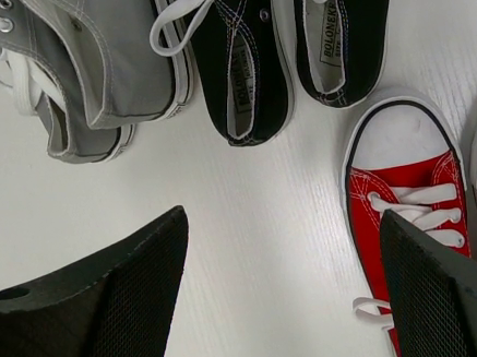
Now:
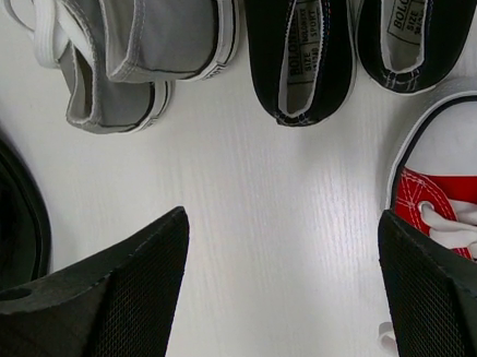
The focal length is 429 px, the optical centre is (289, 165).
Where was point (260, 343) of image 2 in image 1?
[258, 342]
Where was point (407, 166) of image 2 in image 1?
[353, 166]
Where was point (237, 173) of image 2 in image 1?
[215, 195]
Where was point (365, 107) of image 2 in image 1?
[313, 123]
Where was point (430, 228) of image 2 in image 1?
[379, 213]
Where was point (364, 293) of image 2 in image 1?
[340, 280]
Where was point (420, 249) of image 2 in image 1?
on the gripper
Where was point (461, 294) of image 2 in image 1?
on the gripper
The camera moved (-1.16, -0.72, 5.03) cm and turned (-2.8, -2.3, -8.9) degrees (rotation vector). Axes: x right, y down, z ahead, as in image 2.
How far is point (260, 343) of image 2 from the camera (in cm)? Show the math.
Match in image 1: (258, 342)
Lens distortion: small
Without the rotation = (258, 342) rotated by (2.8, 2.3, 8.9) degrees = (251, 312)
Disparity in y = 312 − 343 = -31 px
Pixels from centre = 312 − 165 = 147 px
Depth = (focal length × move down − pixels from centre × move ahead) / disparity = (429 × (-0.72) − 147 × 5.03) / (-31) = (-308.88 − 739.41) / (-31) = -1048.29 / (-31) = 33.8 cm
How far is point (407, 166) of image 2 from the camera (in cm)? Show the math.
Match in image 1: (353, 166)
Lens distortion: small
Without the rotation = (353, 166) rotated by (2.8, 2.3, 8.9) degrees = (371, 156)
Disparity in x = 371 − 407 = -36 px
Pixels from centre = 371 − 289 = 82 px
Depth = (focal length × move right − pixels from centre × move ahead) / disparity = (429 × (-1.16) − 82 × 5.03) / (-36) = (-497.64 − 412.46) / (-36) = -910.1 / (-36) = 25.3 cm
